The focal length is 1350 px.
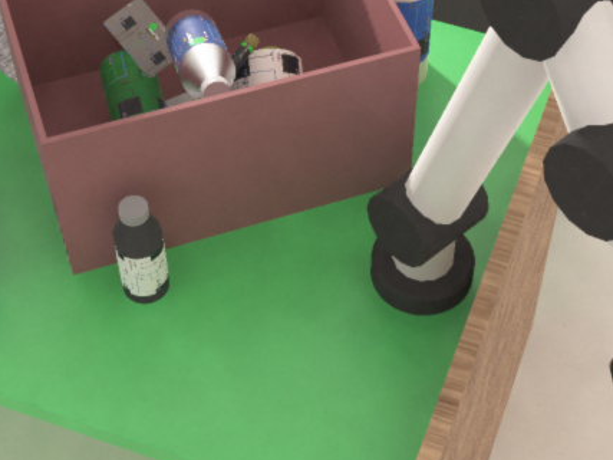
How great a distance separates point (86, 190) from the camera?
1402mm

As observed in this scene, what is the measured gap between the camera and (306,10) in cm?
172.7

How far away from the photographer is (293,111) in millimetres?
1414

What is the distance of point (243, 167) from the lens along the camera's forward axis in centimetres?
145.8

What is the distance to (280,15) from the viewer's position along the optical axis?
5.637 ft

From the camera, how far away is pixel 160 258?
143.3 centimetres

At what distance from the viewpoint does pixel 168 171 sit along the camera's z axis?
4.667ft

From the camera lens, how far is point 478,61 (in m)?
1.13
